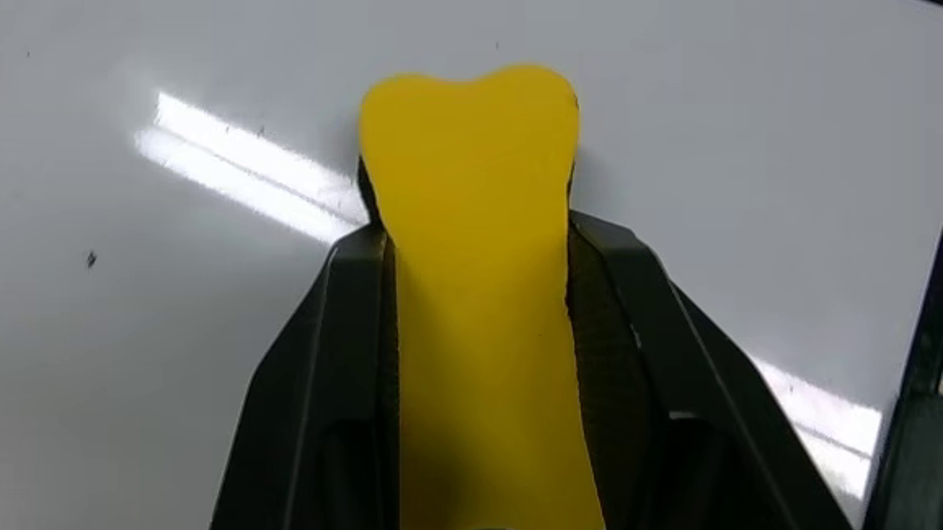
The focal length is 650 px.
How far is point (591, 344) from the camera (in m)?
0.082
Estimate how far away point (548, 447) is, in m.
0.088
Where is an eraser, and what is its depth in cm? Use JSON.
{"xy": [478, 281], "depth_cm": 9.2}
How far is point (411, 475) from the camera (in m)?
0.088
